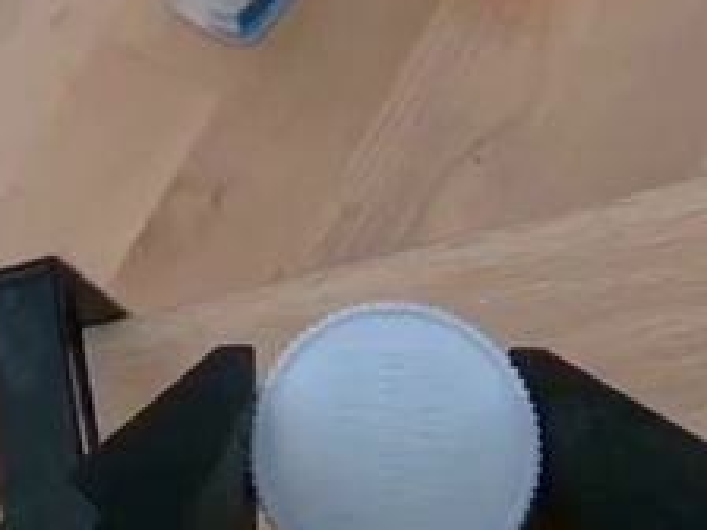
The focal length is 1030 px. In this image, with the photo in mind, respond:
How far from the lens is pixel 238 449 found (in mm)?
87

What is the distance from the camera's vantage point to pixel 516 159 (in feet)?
1.03

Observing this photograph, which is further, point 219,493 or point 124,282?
point 124,282

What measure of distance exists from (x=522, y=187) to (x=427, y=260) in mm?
160

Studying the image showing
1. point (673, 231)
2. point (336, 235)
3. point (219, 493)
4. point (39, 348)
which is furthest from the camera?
point (336, 235)

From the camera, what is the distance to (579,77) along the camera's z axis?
0.32 metres

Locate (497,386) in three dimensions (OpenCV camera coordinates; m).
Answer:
(0.012, 0.010, 0.089)

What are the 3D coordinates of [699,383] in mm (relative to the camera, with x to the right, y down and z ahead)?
(49, 17, 149)

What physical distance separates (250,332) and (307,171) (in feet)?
0.55

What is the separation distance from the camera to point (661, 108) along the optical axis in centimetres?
31.3

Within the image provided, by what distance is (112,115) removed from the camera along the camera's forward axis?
0.33 m

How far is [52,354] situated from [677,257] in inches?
3.56

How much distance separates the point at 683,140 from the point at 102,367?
212 millimetres

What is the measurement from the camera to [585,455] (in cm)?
8.5

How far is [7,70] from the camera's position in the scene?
1.106ft

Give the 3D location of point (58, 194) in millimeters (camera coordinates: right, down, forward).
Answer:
(-96, -23, 324)

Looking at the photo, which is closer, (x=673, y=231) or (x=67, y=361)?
(x=67, y=361)

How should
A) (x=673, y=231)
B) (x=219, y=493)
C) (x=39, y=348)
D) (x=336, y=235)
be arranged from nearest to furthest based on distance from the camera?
(x=219, y=493) < (x=39, y=348) < (x=673, y=231) < (x=336, y=235)

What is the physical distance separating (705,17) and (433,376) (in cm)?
26.5

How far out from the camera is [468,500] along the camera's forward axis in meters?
0.09

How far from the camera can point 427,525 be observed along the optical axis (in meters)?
0.09

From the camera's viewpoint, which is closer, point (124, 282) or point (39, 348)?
point (39, 348)
